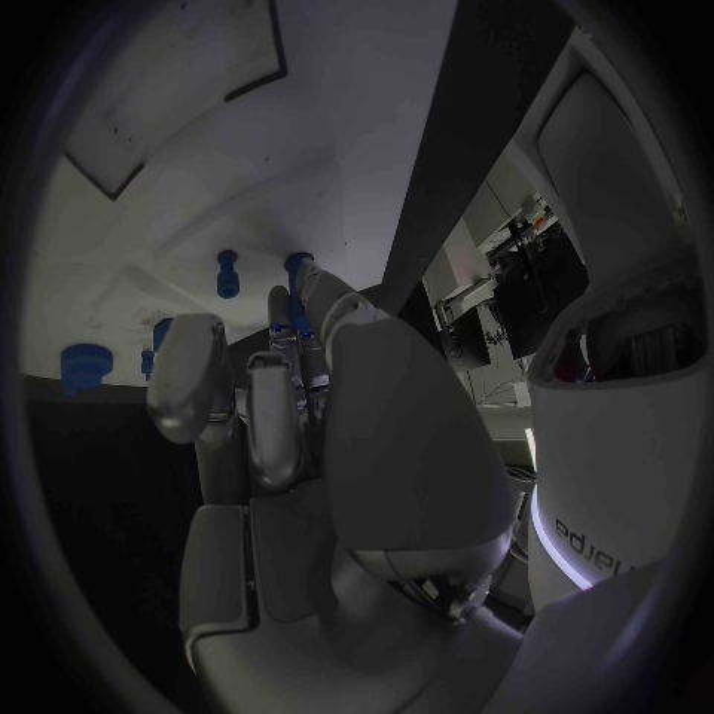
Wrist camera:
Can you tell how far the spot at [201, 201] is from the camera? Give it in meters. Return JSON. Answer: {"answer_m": 0.067}
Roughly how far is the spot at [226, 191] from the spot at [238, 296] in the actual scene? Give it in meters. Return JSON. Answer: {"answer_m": 0.082}
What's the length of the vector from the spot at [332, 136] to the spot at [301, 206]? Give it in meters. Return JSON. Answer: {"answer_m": 0.034}
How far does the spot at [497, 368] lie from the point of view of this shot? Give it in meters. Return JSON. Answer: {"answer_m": 3.097}
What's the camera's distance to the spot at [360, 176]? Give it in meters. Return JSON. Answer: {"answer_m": 0.095}
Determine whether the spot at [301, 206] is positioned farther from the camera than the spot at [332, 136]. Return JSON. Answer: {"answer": true}
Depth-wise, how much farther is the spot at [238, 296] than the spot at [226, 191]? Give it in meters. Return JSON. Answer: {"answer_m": 0.072}
